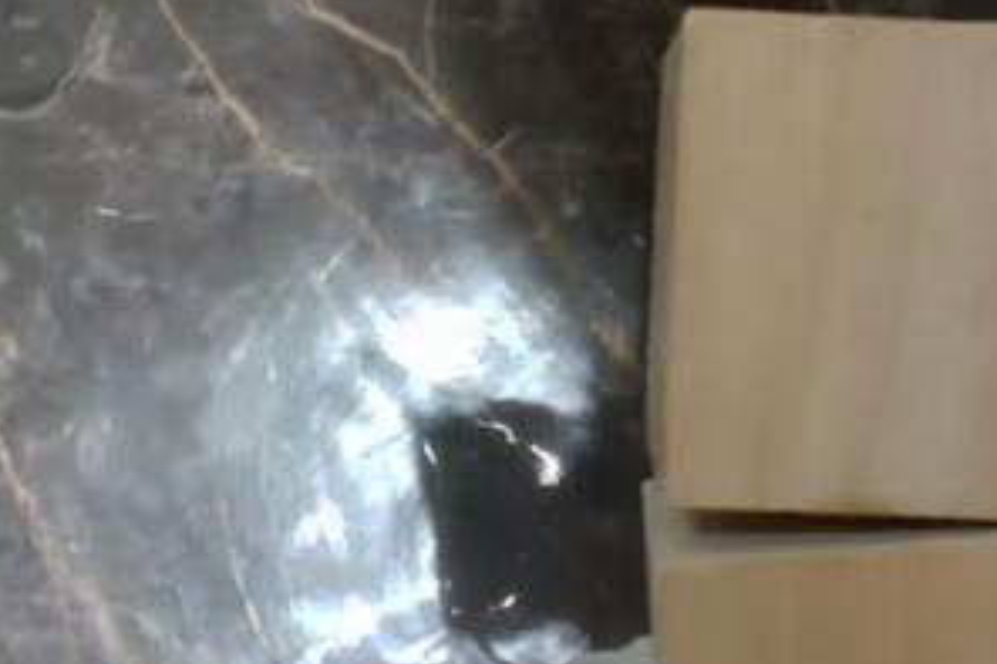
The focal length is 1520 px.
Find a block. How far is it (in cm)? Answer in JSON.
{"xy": [911, 160], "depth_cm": 18.3}
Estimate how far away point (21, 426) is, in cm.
23.9
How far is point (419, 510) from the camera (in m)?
0.242
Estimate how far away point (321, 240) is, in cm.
23.9
